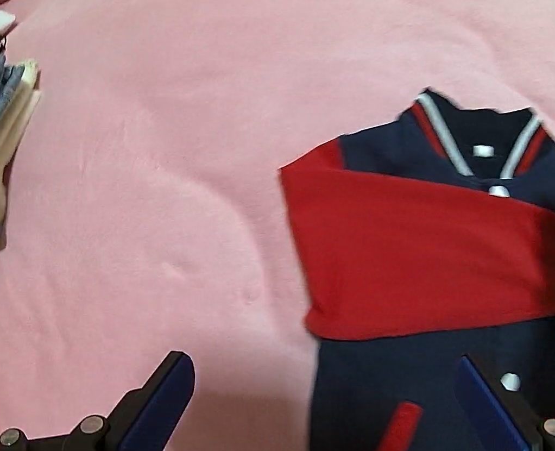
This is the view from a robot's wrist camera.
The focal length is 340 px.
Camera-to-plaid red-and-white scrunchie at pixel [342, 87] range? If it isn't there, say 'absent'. absent
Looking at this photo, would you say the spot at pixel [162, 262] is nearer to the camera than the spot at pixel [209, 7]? yes
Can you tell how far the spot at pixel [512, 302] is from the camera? 20.5 cm
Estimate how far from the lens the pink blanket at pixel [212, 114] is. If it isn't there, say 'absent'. 28.8 cm
